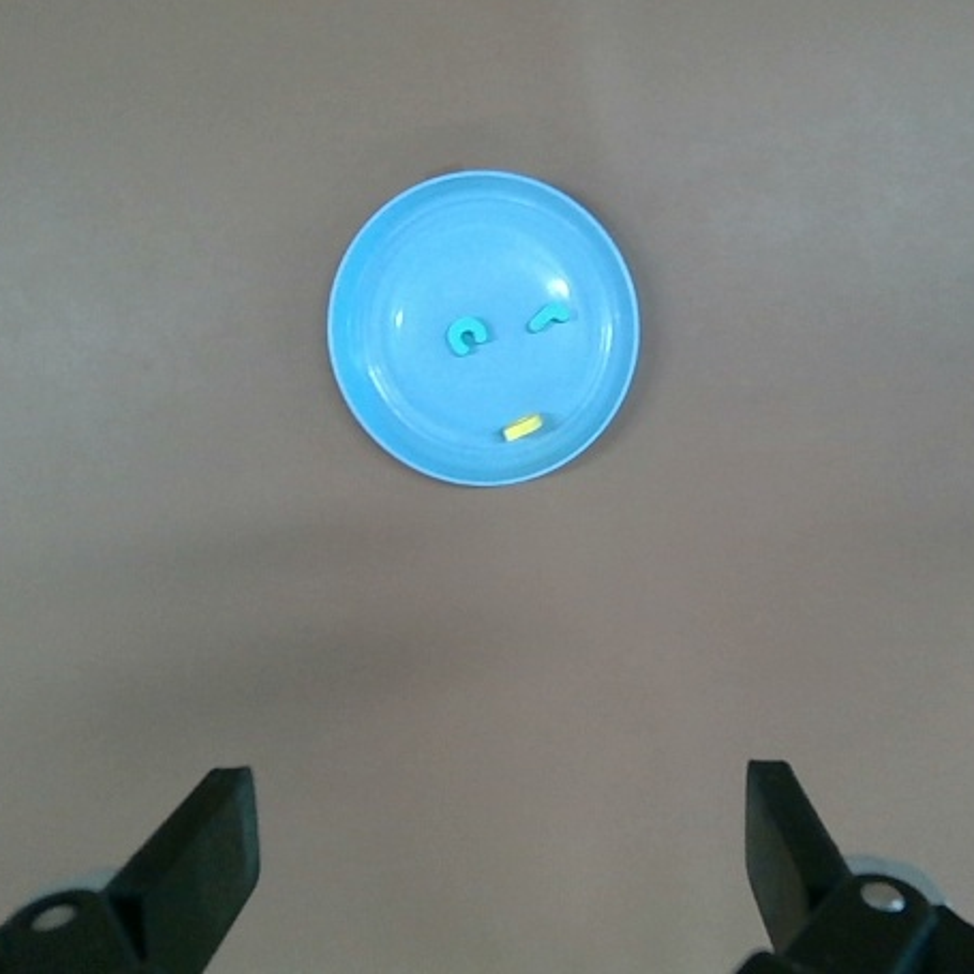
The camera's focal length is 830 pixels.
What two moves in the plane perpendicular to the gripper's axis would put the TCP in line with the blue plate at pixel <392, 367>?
The gripper should go 99 millimetres left and 96 millimetres up.
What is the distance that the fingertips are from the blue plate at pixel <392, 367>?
Looks like 413 millimetres.
